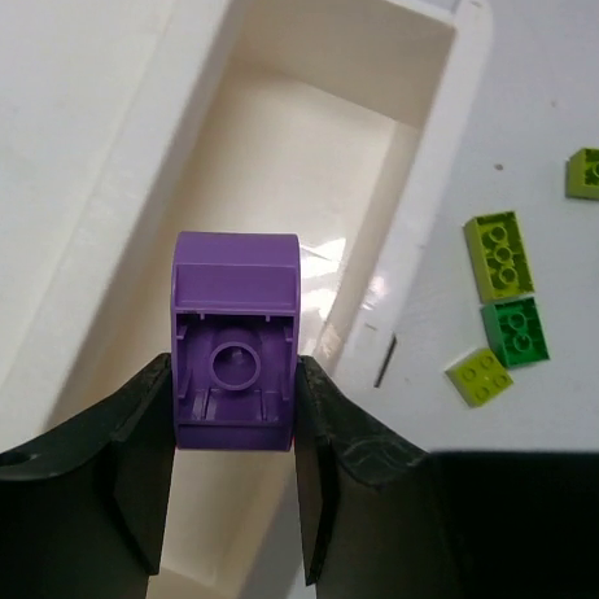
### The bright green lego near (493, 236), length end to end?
2.5 inches

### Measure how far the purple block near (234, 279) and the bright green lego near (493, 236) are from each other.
12.7 inches

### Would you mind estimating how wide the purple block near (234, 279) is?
1.2 inches

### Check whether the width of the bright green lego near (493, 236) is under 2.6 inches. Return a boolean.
True

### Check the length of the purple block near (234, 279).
2.2 inches

